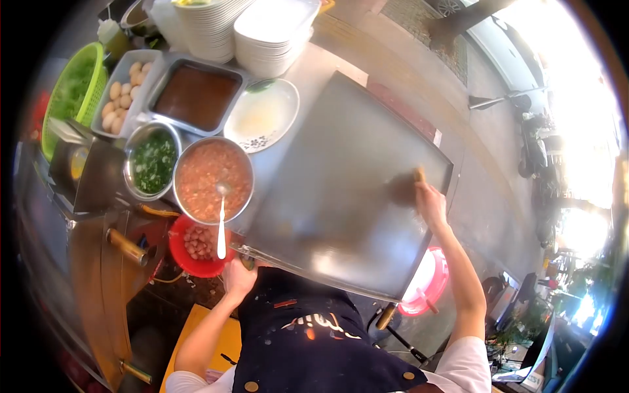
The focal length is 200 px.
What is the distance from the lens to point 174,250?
82.1 cm

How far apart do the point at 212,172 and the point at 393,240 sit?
56.1cm

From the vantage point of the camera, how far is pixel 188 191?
353mm

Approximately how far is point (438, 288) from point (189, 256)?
1328 mm

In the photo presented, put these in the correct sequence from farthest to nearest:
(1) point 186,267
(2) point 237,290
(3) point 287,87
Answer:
(1) point 186,267 > (3) point 287,87 > (2) point 237,290

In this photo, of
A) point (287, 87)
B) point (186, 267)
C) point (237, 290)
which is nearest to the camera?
point (237, 290)

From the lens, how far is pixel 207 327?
0.316 metres

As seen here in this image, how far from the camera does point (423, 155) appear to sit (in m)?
0.610

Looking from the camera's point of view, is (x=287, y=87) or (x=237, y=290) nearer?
(x=237, y=290)

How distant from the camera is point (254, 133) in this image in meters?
0.465

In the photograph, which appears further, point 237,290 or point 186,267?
point 186,267

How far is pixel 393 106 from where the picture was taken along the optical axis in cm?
57.3

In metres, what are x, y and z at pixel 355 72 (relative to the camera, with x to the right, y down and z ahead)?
(0.112, -0.411, 0.543)

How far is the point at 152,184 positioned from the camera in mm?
367

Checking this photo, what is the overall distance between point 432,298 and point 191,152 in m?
1.088

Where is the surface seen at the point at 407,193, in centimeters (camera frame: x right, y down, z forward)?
(28.9, -2.6, 62.4)

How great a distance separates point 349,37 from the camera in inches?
56.84

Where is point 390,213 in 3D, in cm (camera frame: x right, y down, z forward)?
(22.8, 4.2, 62.7)

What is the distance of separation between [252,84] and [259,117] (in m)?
0.092

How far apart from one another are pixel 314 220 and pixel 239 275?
268mm

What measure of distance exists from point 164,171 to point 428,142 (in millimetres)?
808

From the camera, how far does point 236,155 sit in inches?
14.90
